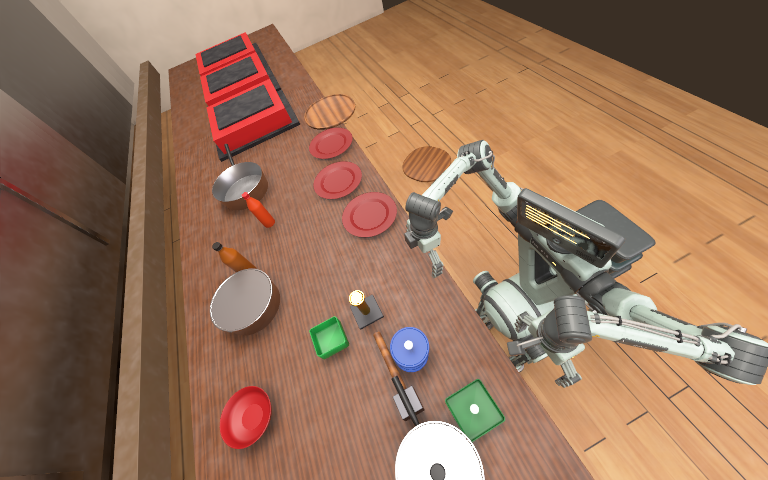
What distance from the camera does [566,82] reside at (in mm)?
3025

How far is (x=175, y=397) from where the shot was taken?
6.906 feet

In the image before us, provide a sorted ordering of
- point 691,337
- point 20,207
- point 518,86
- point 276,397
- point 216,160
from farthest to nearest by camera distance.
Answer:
point 518,86, point 216,160, point 20,207, point 276,397, point 691,337

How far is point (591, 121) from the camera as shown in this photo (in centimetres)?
268.6

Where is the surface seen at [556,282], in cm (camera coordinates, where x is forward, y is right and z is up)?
(105.0, 59.0, -14.5)

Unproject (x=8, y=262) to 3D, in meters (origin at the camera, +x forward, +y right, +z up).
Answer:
(1.103, -1.349, -0.081)

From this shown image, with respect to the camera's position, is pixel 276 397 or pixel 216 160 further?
pixel 216 160

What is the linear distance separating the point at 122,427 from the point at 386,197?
1261 millimetres

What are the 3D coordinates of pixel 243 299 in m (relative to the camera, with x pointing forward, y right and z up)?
(1.212, -0.555, -0.235)

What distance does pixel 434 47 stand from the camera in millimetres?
3882

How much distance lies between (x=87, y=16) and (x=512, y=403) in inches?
213.91

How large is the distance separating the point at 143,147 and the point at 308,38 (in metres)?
3.588

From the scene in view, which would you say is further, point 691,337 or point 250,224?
point 250,224

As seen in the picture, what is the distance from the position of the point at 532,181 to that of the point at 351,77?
267.7cm

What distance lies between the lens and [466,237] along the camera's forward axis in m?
2.316

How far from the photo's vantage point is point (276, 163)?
69.94 inches

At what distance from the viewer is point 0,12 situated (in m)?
1.675

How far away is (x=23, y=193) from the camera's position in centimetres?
126.3

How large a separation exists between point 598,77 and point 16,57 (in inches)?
168.56

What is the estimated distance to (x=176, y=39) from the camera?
3.931 meters

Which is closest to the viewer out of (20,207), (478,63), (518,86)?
(20,207)

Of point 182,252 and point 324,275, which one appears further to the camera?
point 182,252

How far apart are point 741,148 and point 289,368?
11.062 ft
